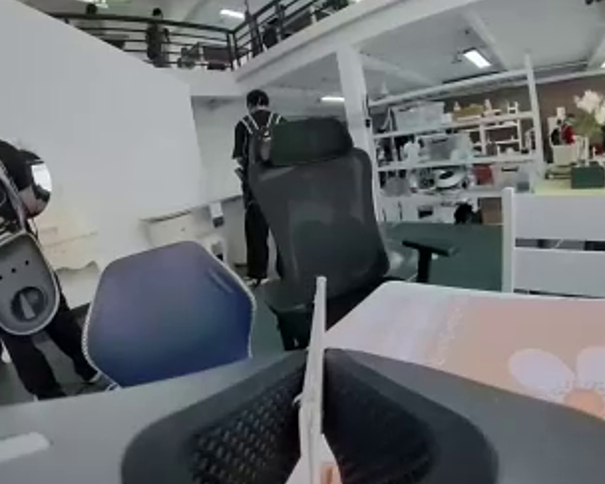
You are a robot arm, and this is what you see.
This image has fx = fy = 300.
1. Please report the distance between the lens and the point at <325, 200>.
Roughly 116.7 cm.
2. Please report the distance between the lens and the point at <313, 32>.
Roughly 339.2 cm.
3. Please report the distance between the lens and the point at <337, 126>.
Roughly 113.3 cm.
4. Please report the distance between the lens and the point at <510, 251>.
Roughly 60.3 cm.
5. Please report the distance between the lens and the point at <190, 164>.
Roughly 299.6 cm.
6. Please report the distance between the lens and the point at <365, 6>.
Roughly 278.6 cm.
